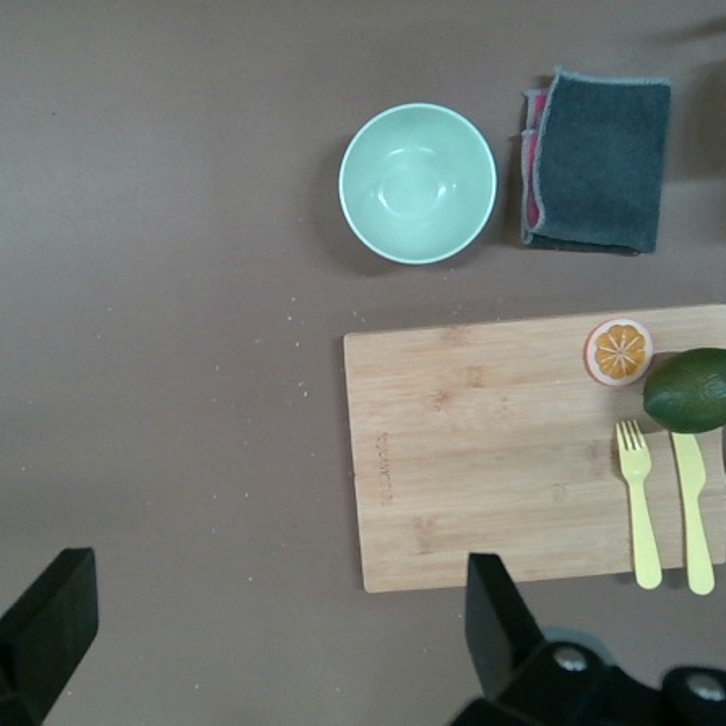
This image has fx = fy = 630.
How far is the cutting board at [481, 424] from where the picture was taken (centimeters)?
54.3 centimeters
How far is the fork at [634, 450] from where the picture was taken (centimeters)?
53.5 centimeters
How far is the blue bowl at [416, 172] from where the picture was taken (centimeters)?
51.0 centimeters
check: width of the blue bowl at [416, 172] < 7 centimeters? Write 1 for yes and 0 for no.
0
